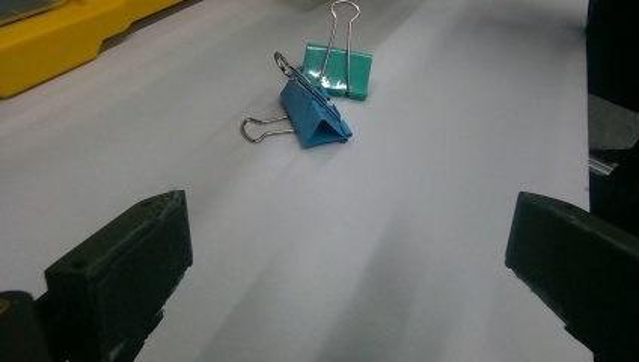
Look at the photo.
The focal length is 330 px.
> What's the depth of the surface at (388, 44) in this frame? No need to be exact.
Roughly 26 cm from the viewpoint.
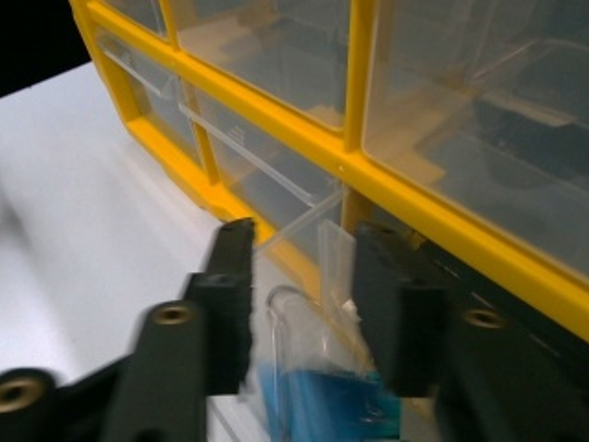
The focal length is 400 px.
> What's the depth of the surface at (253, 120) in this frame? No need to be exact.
Roughly 17 cm from the viewpoint.
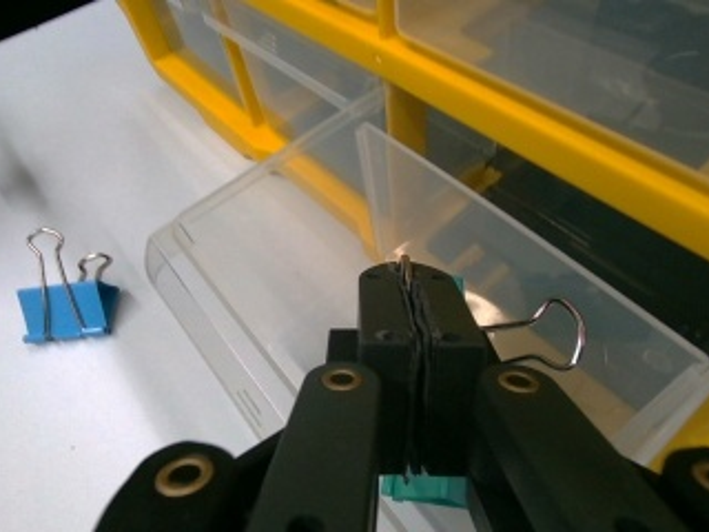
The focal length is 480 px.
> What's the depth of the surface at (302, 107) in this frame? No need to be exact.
Roughly 23 cm from the viewpoint.
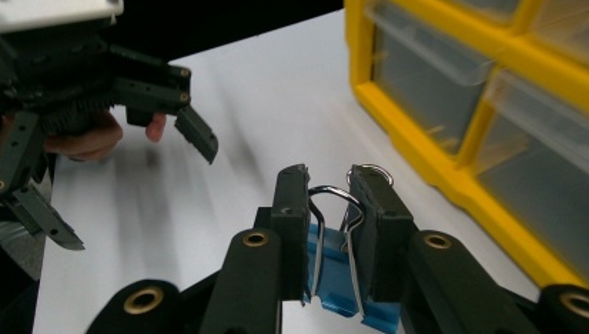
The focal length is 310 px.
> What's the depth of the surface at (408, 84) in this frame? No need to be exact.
Roughly 24 cm from the viewpoint.
